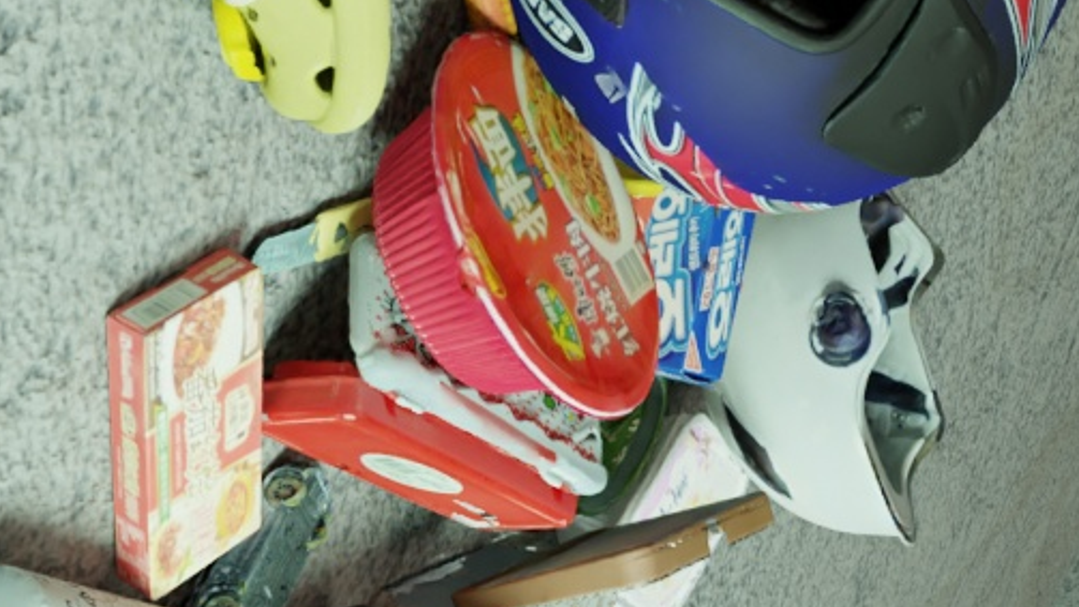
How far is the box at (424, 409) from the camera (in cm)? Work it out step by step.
Edge pixels: (347, 266), (608, 483)
Real size ≈ 17.0 cm
Size in the image = sqrt((608 - 347)^2 + (483 - 266)^2) = 339 px
Focal length ≈ 1970 px
Distance from the camera = focal length * real size / size in the image = 1970 * 17.0 / 339 = 98.8 cm
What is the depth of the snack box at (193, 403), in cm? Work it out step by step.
Edge pixels: (182, 270), (191, 578)
Real size ≈ 13.9 cm
Size in the image = sqrt((191 - 182)^2 + (578 - 270)^2) = 308 px
Distance from the camera = focal length * real size / size in the image = 1970 * 13.9 / 308 = 88.9 cm
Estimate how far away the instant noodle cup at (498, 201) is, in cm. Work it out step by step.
Edge pixels: (451, 42), (609, 420)
Real size ≈ 19.5 cm
Size in the image = sqrt((609 - 451)^2 + (420 - 42)^2) = 410 px
Distance from the camera = focal length * real size / size in the image = 1970 * 19.5 / 410 = 93.7 cm
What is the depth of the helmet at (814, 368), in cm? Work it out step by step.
Edge pixels: (836, 206), (838, 533)
Real size ≈ 21.4 cm
Size in the image = sqrt((838 - 836)^2 + (533 - 206)^2) = 327 px
Distance from the camera = focal length * real size / size in the image = 1970 * 21.4 / 327 = 128.9 cm
